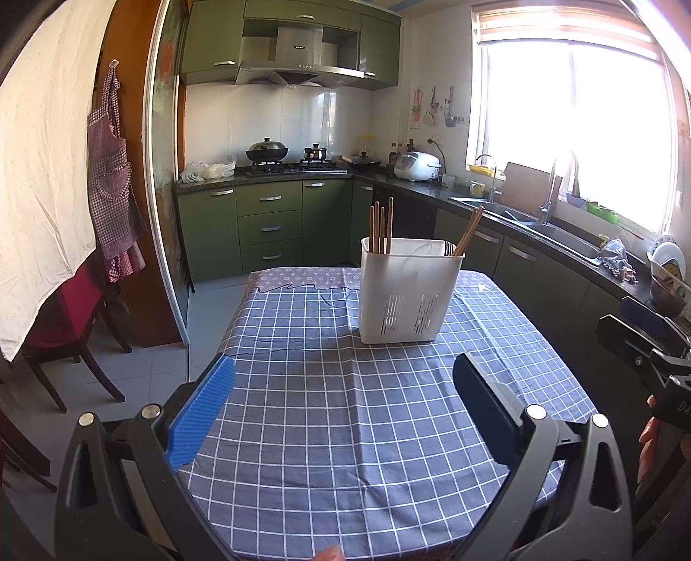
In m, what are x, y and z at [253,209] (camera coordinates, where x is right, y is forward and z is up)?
(-0.612, 1.687, 0.494)

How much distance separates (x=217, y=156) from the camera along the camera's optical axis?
5.963 ft

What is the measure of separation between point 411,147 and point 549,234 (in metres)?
1.318

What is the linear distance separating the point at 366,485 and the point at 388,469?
0.107 ft

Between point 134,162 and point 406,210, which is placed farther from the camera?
point 406,210

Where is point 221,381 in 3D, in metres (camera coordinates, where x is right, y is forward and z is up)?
(-0.051, 0.097, -0.041)

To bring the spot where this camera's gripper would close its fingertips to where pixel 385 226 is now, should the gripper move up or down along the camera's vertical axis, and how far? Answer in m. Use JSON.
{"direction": "up", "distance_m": 0.103}

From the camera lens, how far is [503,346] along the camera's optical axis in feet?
1.340

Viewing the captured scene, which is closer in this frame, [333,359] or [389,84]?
[333,359]

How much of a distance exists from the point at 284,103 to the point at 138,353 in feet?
7.133

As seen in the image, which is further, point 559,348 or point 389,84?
point 389,84

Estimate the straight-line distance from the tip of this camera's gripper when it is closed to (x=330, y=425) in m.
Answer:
0.205

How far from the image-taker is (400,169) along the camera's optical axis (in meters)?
1.702

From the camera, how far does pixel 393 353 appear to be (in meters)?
0.399

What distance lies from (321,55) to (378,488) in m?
2.720

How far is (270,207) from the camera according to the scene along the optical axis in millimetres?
1735

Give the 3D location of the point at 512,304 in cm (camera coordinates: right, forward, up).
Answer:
(39.5, 52.9, -5.2)

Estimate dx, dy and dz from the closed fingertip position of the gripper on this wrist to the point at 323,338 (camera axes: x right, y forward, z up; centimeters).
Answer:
(-3.3, 29.3, -5.6)

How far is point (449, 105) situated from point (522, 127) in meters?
0.586

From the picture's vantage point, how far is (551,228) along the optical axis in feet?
3.262

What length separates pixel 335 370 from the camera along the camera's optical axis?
36.5 centimetres

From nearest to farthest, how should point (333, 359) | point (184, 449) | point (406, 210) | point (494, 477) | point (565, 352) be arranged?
point (184, 449) < point (494, 477) < point (333, 359) < point (565, 352) < point (406, 210)

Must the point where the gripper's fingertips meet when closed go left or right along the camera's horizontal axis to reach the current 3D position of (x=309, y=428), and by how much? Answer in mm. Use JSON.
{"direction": "left", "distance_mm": 40}

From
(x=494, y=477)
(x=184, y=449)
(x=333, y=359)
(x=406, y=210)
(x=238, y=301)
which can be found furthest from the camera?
(x=238, y=301)

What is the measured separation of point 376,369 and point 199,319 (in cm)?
151.5

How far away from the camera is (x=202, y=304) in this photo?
5.495ft

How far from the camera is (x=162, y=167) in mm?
1122
